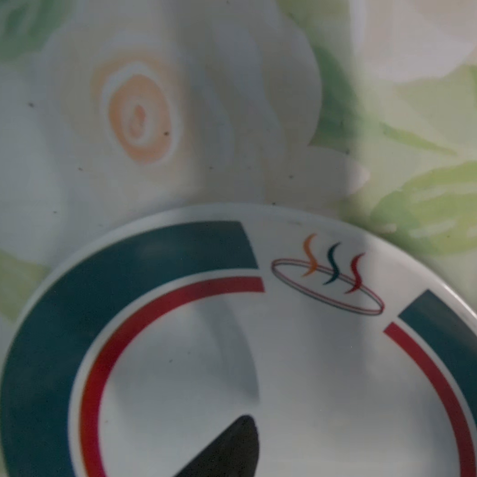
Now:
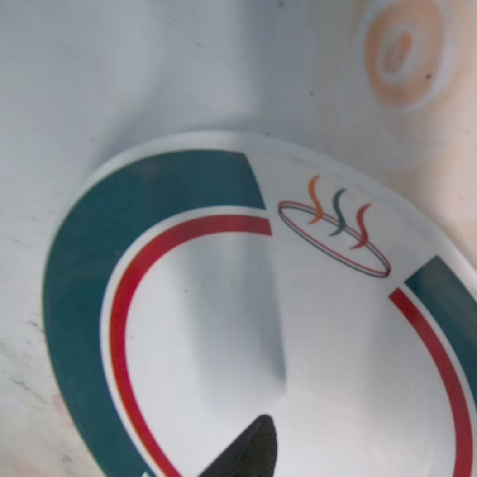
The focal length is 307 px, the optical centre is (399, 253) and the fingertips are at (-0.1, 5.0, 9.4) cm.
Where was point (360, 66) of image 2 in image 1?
[112, 139]
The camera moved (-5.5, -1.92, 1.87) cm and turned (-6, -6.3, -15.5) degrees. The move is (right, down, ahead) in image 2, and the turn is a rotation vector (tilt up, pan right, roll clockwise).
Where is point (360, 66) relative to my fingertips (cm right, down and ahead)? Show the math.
Match in image 1: (112, 139)
Lens distortion: small
Corrected for the turn = (112, 139) rotated by (6, 6.3, 15.5) degrees = (198, 45)
Disparity in x = 198 - 360 = -162 px
Pixels from centre = 198 - 399 = -201 px
Depth = (focal length × move right - pixels from centre × move ahead) / disparity = (307 × (-5.5) - (-201) × 1.87) / (-162) = (-1688.5 - (-375.87)) / (-162) = -1312.63 / (-162) = 8.1 cm
Right of the camera ≈ -1.0 cm
Down from the camera ≈ -4.6 cm
Offset = (right, down, depth) - fingertips = (-1.0, -4.6, 8.1) - (-0.1, 5.0, 9.4) = (-0.9, -9.6, -1.3) cm
Between the fingers? no
